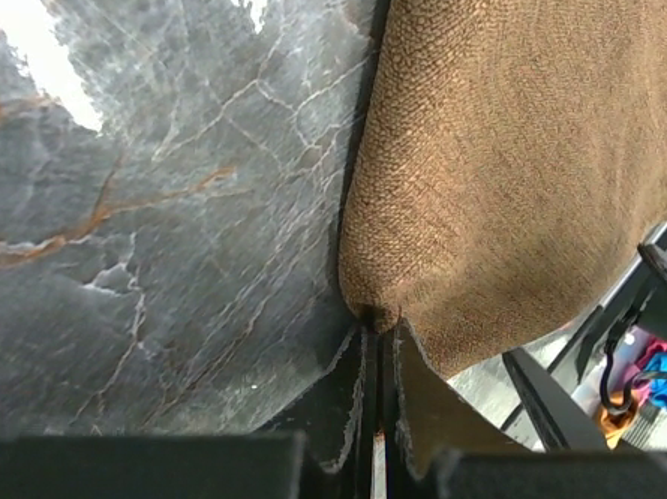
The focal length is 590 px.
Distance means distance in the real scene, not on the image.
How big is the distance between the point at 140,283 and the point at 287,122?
0.03 metres

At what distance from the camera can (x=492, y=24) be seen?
0.11m

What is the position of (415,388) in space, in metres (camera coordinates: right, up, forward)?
(0.013, -0.022, 0.094)

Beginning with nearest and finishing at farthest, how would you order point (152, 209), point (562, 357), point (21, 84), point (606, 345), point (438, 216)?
point (21, 84)
point (152, 209)
point (438, 216)
point (562, 357)
point (606, 345)

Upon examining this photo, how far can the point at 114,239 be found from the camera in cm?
8.4

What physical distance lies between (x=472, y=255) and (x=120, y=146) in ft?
0.35

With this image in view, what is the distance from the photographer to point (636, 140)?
0.21 m

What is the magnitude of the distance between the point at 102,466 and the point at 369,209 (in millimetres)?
90

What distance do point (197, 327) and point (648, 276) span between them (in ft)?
1.46

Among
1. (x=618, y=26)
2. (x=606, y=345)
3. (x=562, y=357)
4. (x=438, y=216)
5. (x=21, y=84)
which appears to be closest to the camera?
(x=21, y=84)

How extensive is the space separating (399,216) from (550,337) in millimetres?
255

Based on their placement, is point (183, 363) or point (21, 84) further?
point (183, 363)

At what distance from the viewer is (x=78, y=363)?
0.09 m

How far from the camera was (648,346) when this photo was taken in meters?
0.77

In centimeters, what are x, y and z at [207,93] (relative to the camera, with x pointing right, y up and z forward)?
(-1.7, 2.1, 8.3)

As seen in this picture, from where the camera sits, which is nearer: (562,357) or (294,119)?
(294,119)

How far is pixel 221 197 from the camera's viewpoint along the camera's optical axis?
0.09 meters

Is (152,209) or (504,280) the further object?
(504,280)

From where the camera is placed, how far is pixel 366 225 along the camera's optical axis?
0.398 ft

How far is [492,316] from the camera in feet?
0.58

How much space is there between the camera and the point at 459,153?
130 mm

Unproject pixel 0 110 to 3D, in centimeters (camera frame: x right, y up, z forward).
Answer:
(-3.5, 1.5, 6.5)
